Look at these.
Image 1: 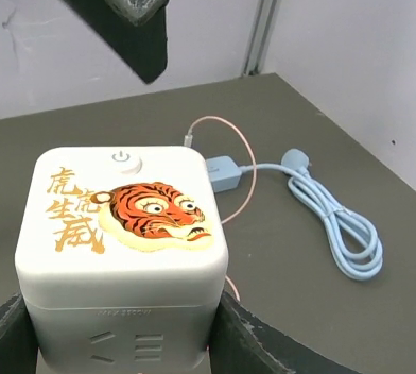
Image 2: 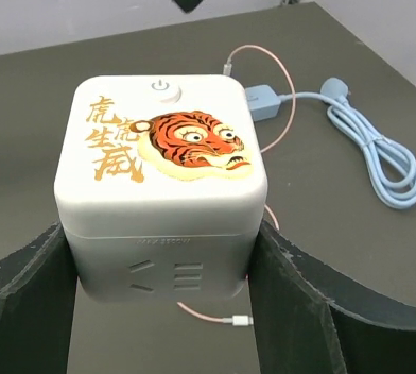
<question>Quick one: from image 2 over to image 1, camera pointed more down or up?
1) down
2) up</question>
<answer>2</answer>
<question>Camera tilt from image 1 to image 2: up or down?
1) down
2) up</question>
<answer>1</answer>
